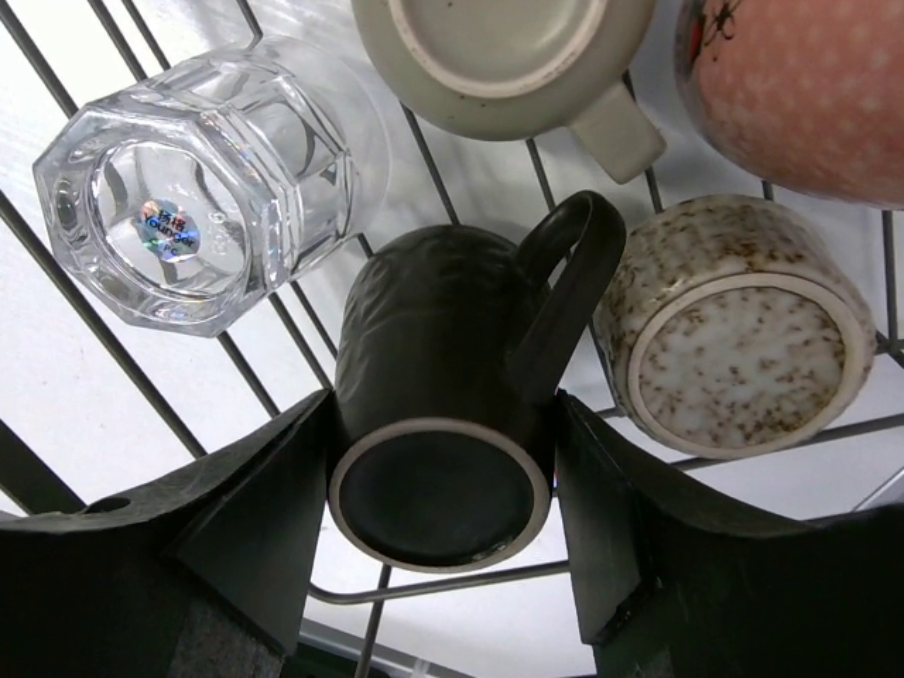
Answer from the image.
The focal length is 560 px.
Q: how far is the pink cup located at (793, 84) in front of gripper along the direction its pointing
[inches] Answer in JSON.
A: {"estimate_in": 0.3}
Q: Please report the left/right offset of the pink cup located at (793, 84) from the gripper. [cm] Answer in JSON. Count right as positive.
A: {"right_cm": 5.9}
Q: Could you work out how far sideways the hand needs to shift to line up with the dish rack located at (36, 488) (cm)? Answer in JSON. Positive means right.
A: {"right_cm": -9.1}
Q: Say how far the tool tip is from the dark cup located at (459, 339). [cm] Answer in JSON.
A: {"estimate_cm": 3.1}
